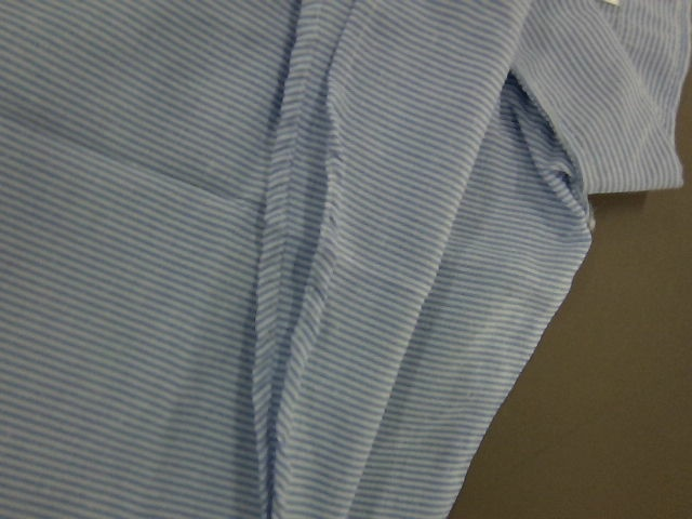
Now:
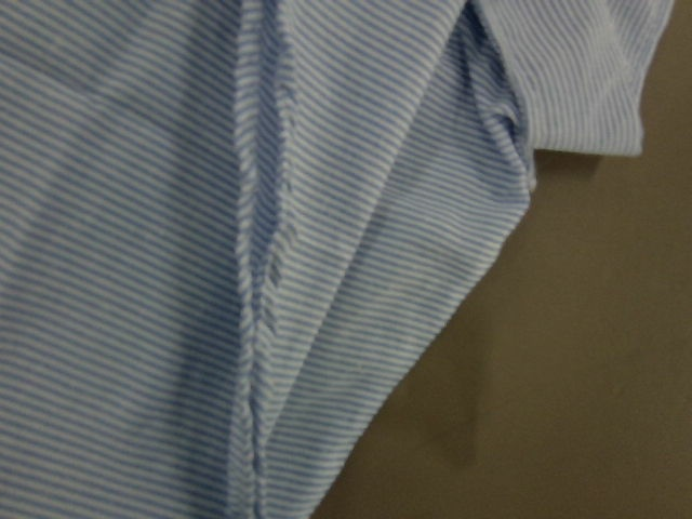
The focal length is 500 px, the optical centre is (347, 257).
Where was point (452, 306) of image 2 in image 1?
[537, 335]
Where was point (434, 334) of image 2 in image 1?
[525, 361]
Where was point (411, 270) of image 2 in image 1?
[501, 309]
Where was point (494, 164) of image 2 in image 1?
[557, 211]
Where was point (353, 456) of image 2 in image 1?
[470, 472]
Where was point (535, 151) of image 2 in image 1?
[590, 196]
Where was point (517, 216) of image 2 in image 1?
[583, 253]
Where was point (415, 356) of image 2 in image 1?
[512, 381]
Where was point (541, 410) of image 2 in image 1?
[628, 419]
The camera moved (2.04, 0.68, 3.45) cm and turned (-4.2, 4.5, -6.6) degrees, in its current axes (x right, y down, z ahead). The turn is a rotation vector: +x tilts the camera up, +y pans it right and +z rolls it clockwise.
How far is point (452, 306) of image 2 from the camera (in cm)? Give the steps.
Match in image 1: (537, 335)
Lens distortion: small
Corrected for the turn = (537, 335) rotated by (4.2, -4.5, 6.6) degrees = (484, 315)
Disparity in x = 484 - 452 = 32 px
Pixels from centre = 484 - 347 = 137 px
Depth = (focal length * move right - pixels from centre * move ahead) / disparity = (500 * 2.04 - 137 * 3.45) / 32 = (1020 - 472.65) / 32 = 547.35 / 32 = 17.1 cm
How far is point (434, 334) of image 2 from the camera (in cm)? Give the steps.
Match in image 1: (525, 361)
Lens distortion: small
Corrected for the turn = (525, 361) rotated by (4.2, -4.5, 6.6) degrees = (469, 338)
Disparity in x = 469 - 434 = 35 px
Pixels from centre = 469 - 347 = 122 px
Depth = (focal length * move right - pixels from centre * move ahead) / disparity = (500 * 2.04 - 122 * 3.45) / 35 = (1020 - 420.9) / 35 = 599.1 / 35 = 17.1 cm
